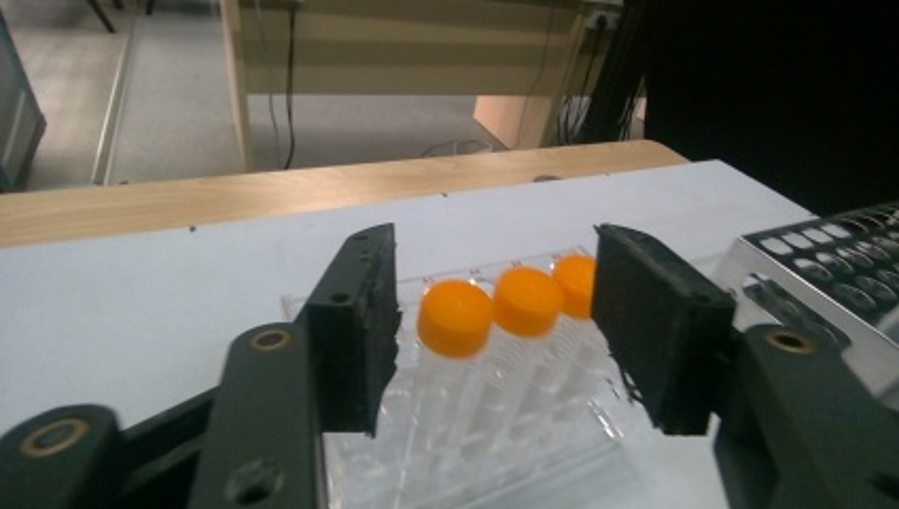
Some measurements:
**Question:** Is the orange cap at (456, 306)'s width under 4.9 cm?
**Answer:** Yep

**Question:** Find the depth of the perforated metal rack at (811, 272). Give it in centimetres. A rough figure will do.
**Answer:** 26

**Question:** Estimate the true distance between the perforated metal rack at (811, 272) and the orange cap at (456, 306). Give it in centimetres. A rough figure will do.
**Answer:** 25

